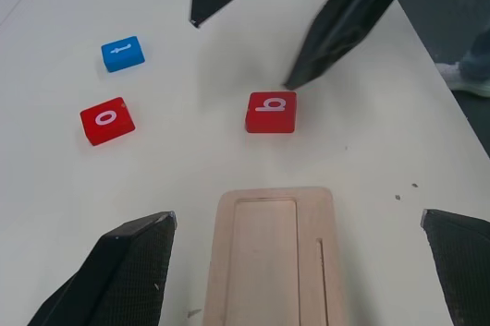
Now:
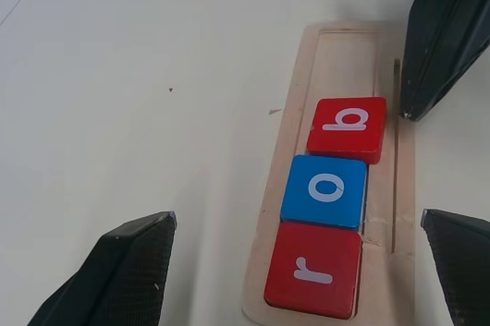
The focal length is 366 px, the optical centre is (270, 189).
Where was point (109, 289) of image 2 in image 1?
on the gripper
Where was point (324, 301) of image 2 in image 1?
out of view
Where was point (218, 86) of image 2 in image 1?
hidden
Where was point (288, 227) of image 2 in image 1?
out of view
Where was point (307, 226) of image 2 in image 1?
out of view
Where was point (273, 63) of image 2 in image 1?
hidden
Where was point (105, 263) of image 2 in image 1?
on the gripper
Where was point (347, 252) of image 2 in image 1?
out of view
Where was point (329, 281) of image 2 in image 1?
out of view
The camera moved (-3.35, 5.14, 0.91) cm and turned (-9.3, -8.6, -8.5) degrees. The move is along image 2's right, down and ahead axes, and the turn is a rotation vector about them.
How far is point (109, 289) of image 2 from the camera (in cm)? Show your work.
Same point in image 1: it moves with the camera, so can't triangulate
Estimated depth ≈ 6.5 cm
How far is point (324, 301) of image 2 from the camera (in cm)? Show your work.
Same point in image 1: out of view, so can't triangulate
Estimated depth ≈ 11.3 cm
